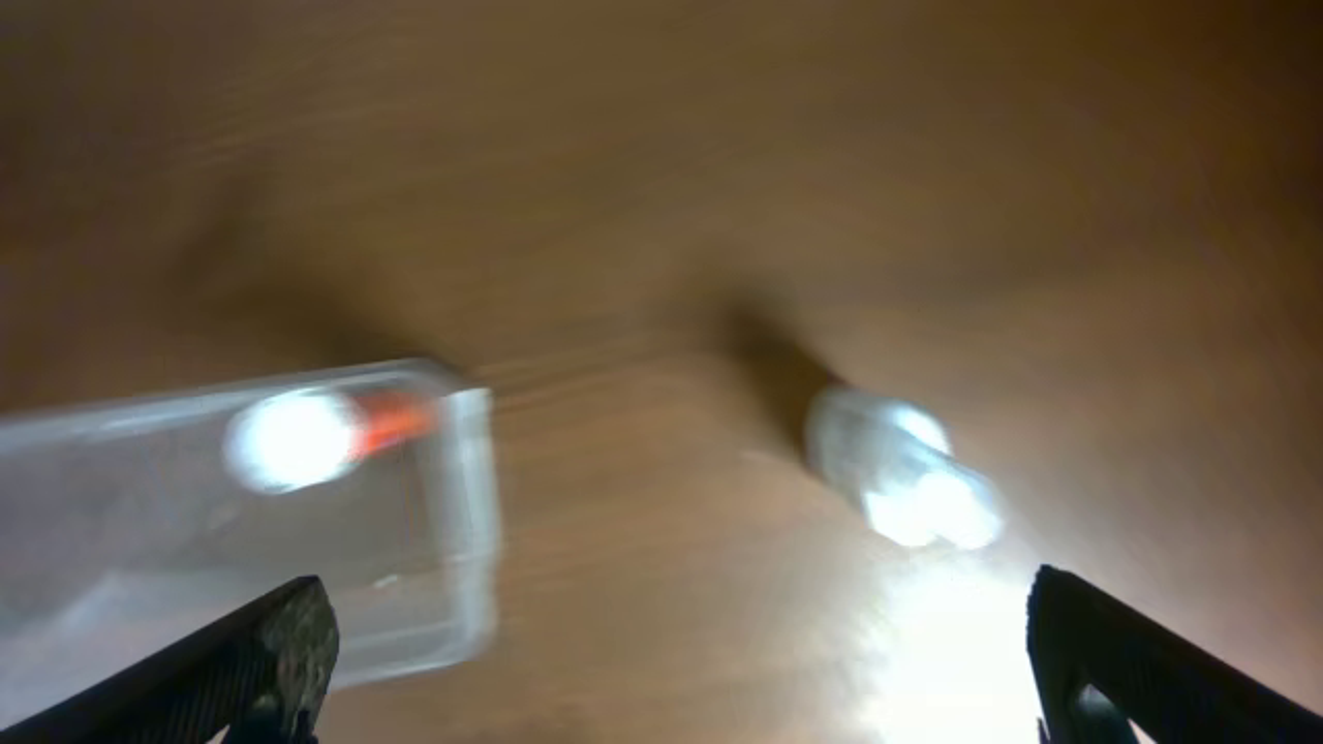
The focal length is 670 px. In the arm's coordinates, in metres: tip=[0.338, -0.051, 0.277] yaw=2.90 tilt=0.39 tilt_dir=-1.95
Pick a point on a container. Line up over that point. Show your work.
Container: at (149, 538)
Spot straight below the gripper: (629, 412)
Gap right in the picture ≈ -0.269 m
Gap up in the picture ≈ -0.073 m
Picture right, in the arm's axes = (cos(yaw), sin(yaw)) = (cos(2.90), sin(2.90)) = (-0.971, 0.239)
Picture up, in the arm's axes = (-sin(yaw), cos(yaw)) = (-0.239, -0.971)
Move = gap right * picture right + gap up * picture up = -0.269 * (-0.971, 0.239) + (-0.073) * (-0.239, -0.971) = (0.279, 0.007) m
New position = tip + move = (0.338, -0.051) + (0.279, 0.007) = (0.617, -0.044) m
Distance to move = sqrt(0.279^2 + 0.007^2) = 0.279 m
Lined up already (within 0.02 m)? 0.279 >= 0.02, so no
